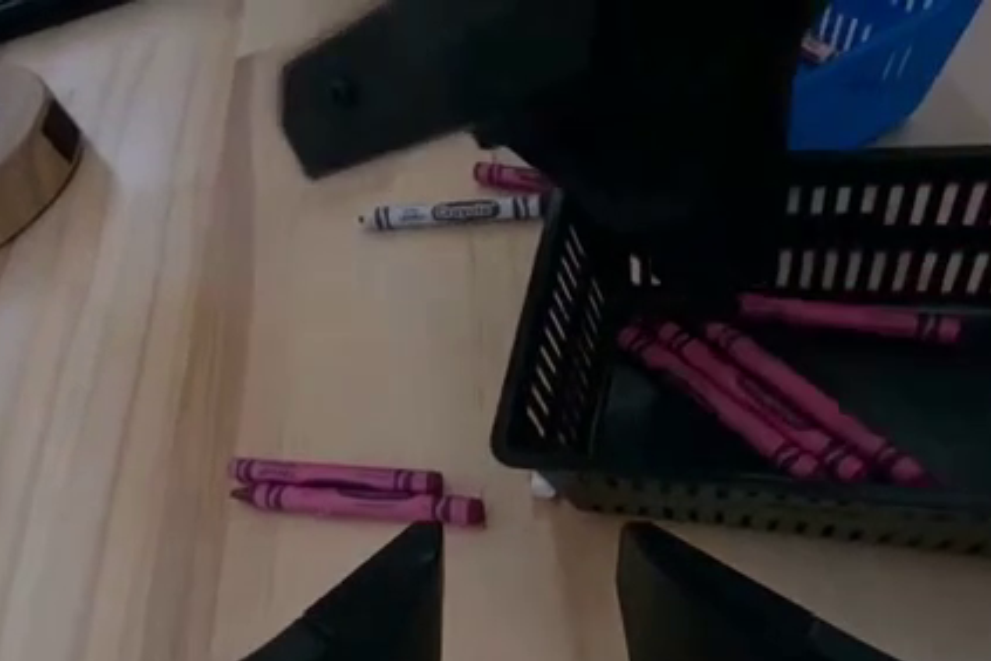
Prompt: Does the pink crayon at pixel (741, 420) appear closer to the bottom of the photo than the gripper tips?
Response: No

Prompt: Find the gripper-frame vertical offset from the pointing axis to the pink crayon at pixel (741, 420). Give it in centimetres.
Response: 2.3 cm down

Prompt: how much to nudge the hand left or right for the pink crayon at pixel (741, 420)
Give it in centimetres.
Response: 7.4 cm right

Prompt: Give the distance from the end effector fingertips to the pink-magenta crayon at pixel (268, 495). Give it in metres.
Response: 0.173 m

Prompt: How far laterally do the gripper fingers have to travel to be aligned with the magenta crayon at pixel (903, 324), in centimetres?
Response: 12.6 cm right

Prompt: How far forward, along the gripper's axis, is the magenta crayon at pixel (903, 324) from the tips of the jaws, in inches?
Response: 5.4 in

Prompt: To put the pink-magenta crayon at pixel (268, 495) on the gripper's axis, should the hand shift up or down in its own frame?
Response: Down

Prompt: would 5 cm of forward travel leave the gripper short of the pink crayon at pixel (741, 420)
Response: Yes

